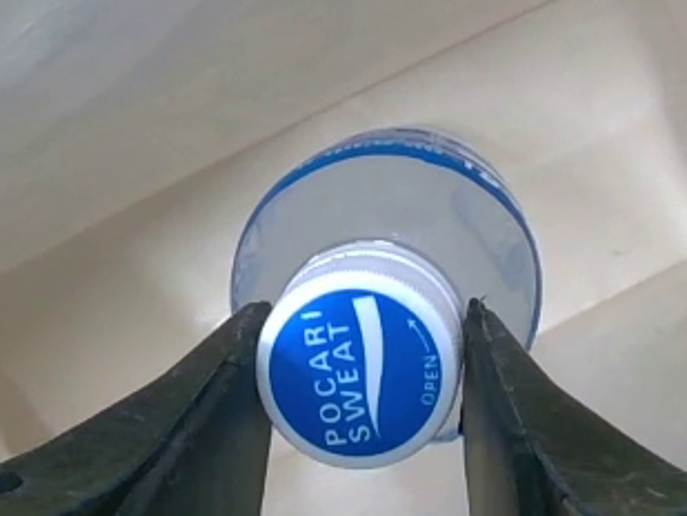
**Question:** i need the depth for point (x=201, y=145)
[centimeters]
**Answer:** 32

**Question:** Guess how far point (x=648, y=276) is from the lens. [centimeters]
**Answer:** 35

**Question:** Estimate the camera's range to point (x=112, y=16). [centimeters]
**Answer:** 17

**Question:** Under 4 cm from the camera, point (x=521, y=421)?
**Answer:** No.

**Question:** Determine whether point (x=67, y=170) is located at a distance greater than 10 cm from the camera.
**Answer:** Yes.

